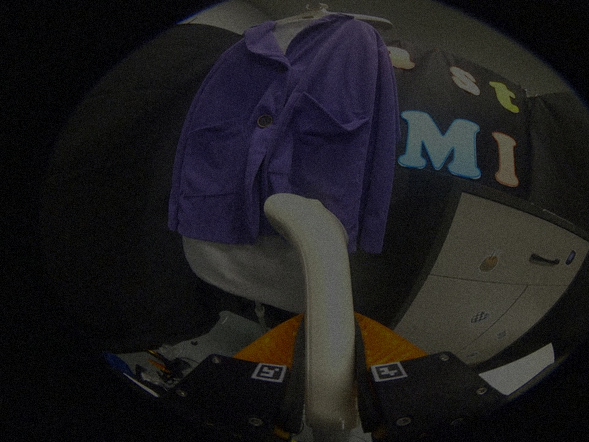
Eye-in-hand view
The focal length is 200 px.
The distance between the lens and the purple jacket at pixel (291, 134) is 24.1 cm.
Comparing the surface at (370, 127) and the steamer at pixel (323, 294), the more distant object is the surface at (370, 127).
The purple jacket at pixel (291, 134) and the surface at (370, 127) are 10.7 cm apart.
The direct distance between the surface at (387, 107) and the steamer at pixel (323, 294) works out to 29.3 cm.
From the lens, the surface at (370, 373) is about 5.3 cm away.
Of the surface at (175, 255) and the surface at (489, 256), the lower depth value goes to the surface at (489, 256).
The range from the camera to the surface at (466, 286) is 21.4 cm.
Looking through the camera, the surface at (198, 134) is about 30.3 cm away.
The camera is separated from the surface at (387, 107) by 22.7 cm.
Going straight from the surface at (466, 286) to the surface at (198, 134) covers 54.4 cm.
